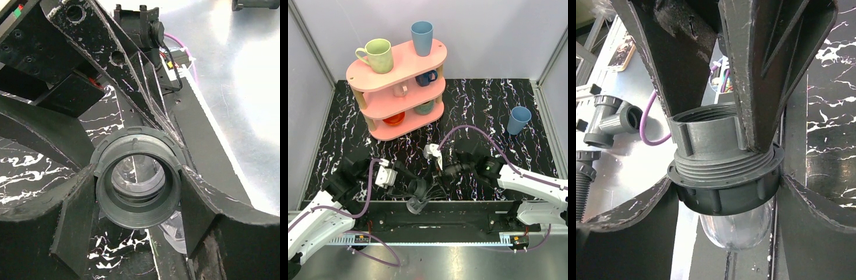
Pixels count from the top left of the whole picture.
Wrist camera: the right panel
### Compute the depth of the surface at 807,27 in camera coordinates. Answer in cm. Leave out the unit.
11.0

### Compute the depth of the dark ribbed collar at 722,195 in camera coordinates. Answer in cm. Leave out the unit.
11.3

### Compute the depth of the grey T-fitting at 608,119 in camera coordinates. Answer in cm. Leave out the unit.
49.1

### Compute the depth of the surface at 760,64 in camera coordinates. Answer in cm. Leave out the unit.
9.2

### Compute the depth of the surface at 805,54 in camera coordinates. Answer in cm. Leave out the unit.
11.0

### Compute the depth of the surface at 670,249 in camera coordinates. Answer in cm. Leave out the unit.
11.6

